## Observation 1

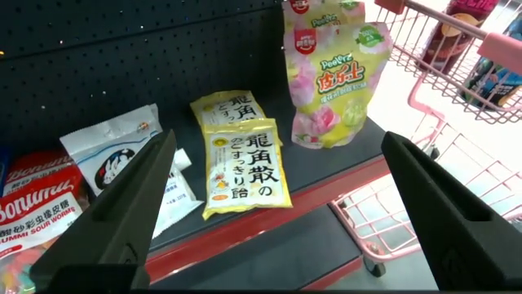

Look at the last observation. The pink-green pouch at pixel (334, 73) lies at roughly 16.5 inches from the camera.
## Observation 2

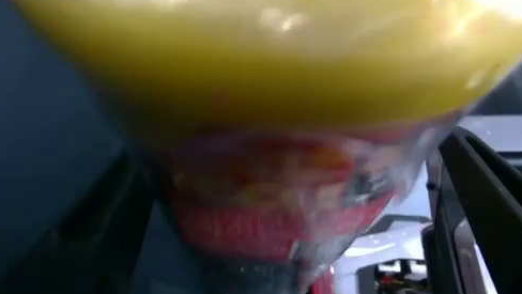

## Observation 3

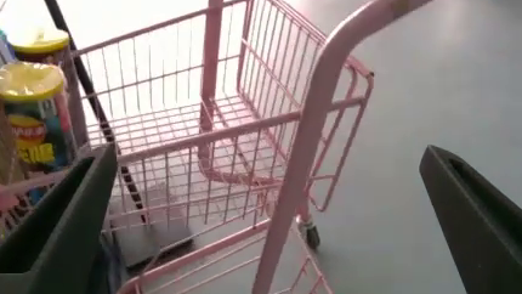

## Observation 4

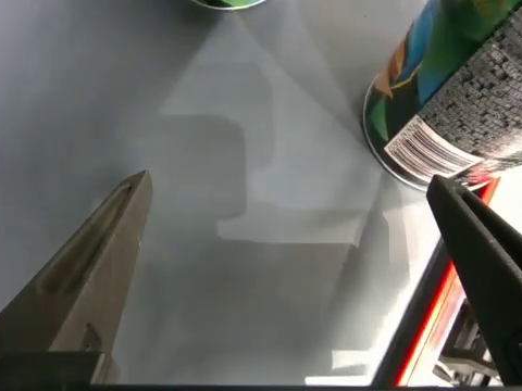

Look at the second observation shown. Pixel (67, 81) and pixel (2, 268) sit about 5.7 inches from each other.
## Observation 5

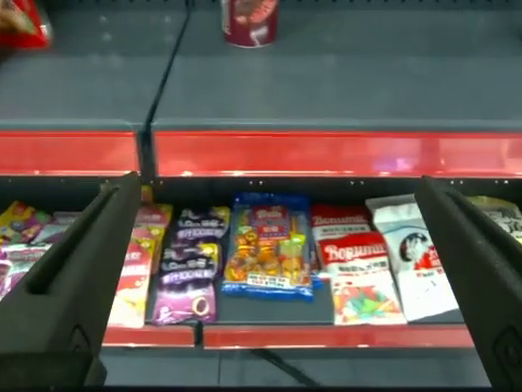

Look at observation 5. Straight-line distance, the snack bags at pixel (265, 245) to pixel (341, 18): 15.8 inches.
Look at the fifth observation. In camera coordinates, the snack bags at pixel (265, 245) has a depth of 26.9 inches.
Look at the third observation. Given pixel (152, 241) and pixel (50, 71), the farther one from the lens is pixel (152, 241).
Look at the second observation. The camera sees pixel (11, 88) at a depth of 11.2 inches.
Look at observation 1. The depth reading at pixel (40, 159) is 18.6 inches.
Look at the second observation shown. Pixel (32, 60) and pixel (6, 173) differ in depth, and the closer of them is pixel (6, 173).
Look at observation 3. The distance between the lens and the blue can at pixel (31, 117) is 16.0 inches.
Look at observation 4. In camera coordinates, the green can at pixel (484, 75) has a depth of 3.3 inches.
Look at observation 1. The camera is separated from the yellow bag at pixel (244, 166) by 17.1 inches.
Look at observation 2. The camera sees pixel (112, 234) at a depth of 3.4 inches.
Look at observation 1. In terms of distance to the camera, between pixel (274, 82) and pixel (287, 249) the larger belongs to pixel (287, 249).
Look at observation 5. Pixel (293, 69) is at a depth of 15.4 inches.
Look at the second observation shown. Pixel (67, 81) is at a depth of 11.4 inches.
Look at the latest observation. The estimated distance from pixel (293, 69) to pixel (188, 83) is 4.5 inches.
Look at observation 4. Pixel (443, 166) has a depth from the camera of 4.9 inches.
